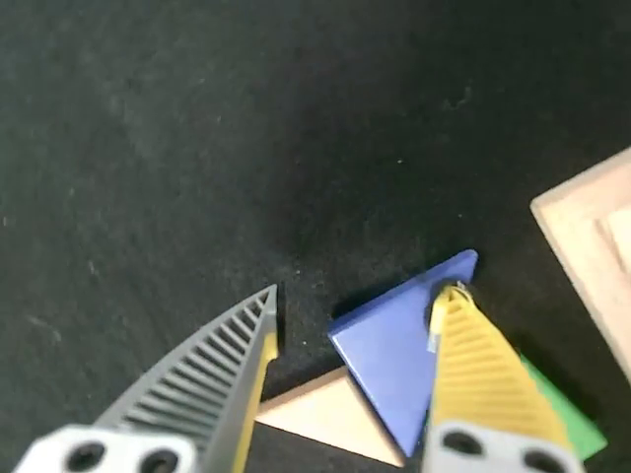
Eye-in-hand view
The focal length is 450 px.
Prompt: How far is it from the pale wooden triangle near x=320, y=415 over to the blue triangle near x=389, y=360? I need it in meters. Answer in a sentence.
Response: As the crow flies, the pale wooden triangle near x=320, y=415 to the blue triangle near x=389, y=360 is 0.029 m.

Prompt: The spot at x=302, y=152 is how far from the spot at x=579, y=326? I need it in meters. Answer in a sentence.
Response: Between the spot at x=579, y=326 and the spot at x=302, y=152, the distance is 0.089 m.

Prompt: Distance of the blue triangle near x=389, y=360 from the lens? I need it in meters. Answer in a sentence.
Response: The blue triangle near x=389, y=360 is at a depth of 0.122 m.

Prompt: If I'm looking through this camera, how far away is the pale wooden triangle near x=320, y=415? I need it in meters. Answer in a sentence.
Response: Judging by eye, the pale wooden triangle near x=320, y=415 is 0.133 m from the camera.

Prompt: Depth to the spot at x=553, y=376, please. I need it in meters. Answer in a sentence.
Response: The scene depth at the spot at x=553, y=376 is 0.127 m.

